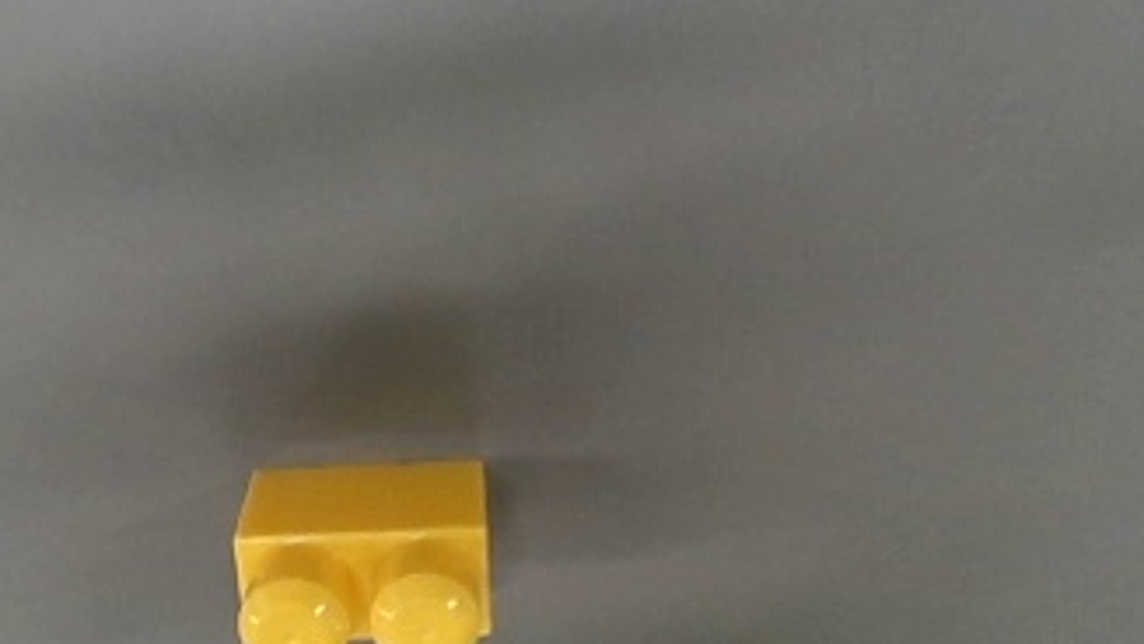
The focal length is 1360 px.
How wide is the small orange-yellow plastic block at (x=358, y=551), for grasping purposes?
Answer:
5.9 cm
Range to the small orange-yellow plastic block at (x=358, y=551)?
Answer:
32.2 cm
